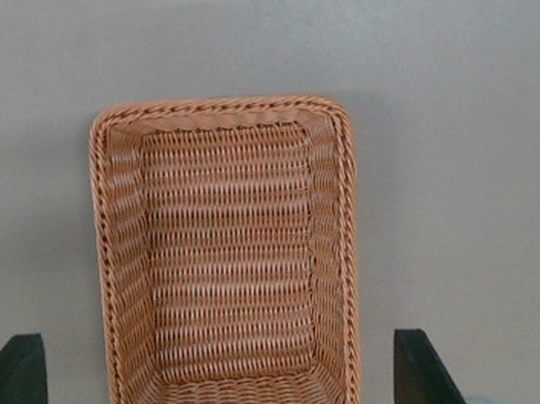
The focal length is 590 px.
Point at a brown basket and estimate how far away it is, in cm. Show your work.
Position in the image: (222, 196)
Endpoints: (101, 276), (354, 264)
Size in the image = √((354 − 101)² + (276 − 264)²) = 253 px
Actual size ≈ 24.2 cm
Depth = focal length × actual size ÷ size in the image = 590 × 24.2 ÷ 253 = 56.4 cm
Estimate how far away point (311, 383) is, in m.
0.631
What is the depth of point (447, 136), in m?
0.606
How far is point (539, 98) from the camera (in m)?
0.600
